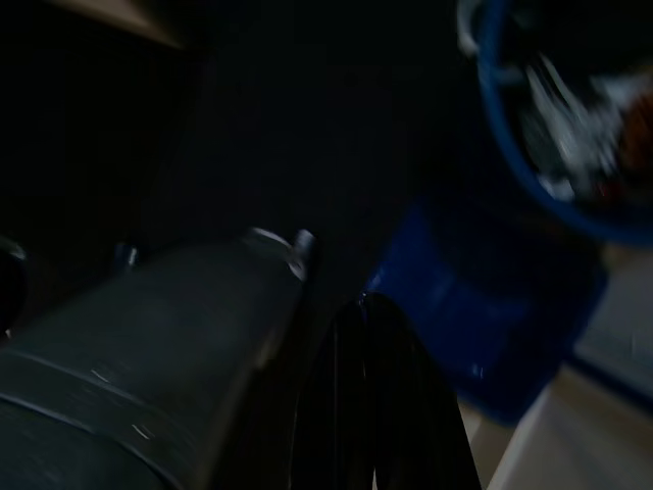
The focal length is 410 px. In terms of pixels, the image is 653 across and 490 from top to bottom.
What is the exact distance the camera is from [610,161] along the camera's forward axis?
1.433 ft

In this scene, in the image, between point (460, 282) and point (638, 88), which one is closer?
point (638, 88)

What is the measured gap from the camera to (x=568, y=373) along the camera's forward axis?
0.490 meters

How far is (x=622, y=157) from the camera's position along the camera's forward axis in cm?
42.8

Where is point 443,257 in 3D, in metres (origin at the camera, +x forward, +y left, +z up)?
(0.622, -0.175, -0.026)

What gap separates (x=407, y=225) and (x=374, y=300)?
0.542m

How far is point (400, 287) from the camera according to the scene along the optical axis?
0.625 m

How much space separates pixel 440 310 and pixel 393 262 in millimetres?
102

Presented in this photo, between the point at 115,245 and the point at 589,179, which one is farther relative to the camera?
the point at 115,245

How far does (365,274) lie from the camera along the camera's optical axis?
67.0 cm

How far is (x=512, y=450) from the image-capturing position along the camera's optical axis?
20.35 inches

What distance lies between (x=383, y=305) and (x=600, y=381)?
1.577 feet

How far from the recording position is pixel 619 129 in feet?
1.364

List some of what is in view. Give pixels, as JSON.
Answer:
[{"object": "blue bucket", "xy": [541, 154]}]

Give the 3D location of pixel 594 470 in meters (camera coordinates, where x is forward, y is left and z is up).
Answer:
(0.404, -0.262, -0.225)

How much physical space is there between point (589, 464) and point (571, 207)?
0.872 feet

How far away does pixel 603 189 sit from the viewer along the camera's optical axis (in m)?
0.450

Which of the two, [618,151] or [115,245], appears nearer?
[618,151]
